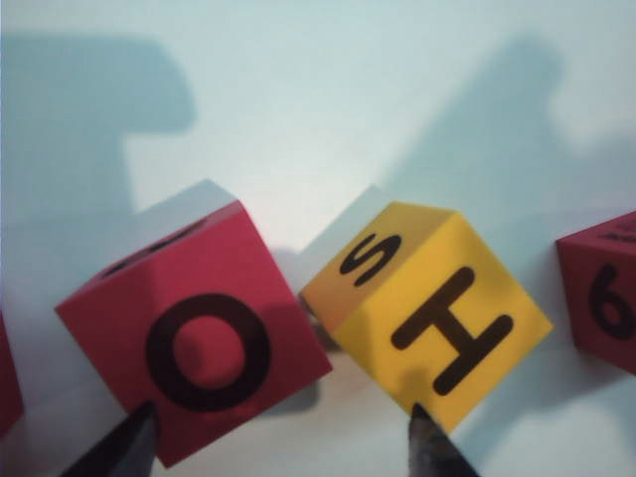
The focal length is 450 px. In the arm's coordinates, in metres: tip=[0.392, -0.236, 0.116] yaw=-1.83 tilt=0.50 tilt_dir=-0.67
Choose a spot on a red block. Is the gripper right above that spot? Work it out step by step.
Red block: pixel (193, 327)
Spot straight below the gripper: (270, 376)
Gap right in the picture ≈ -0.019 m
Gap up in the picture ≈ 0.014 m
Picture right, in the arm's axes = (cos(yaw), sin(yaw)) = (cos(-1.83), sin(-1.83)) = (-0.256, -0.967)
Picture up, in the arm's axes = (-sin(yaw), cos(yaw)) = (0.967, -0.256)
Move = gap right · picture right + gap up · picture up = -0.019 · (-0.256, -0.967) + 0.014 · (0.967, -0.256) = (0.018, 0.015) m
Target = tip + move = (0.392, -0.236) + (0.018, 0.015) = (0.410, -0.221) m
Length of the move = √(0.018² + 0.015²) = 0.023 m
Lined up (within 0.02 m)? 0.023 ≥ 0.02, so no
